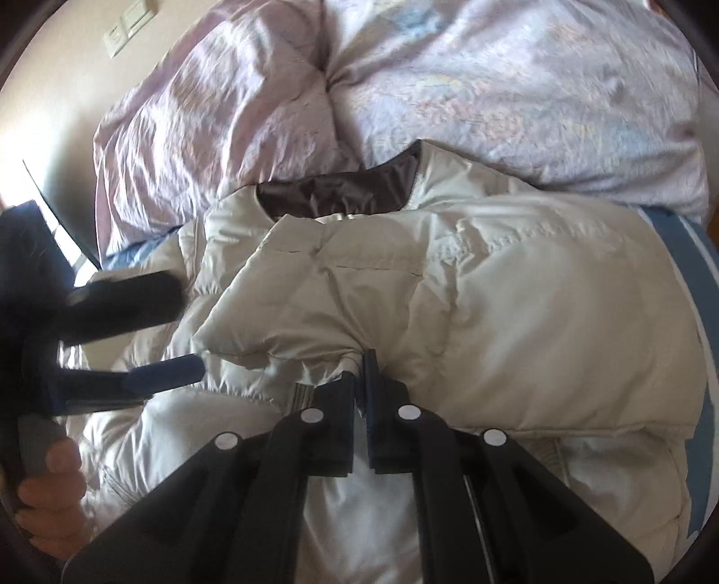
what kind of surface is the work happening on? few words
a bed with striped bedding

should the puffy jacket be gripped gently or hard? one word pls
Gently

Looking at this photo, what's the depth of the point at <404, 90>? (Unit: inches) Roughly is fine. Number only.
9

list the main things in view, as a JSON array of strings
["cream padded jacket", "floral pillows", "blue and white striped bedding", "black gripper jaws", "second black gripper", "hand", "wall switch plate"]

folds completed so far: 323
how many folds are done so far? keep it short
323 folds

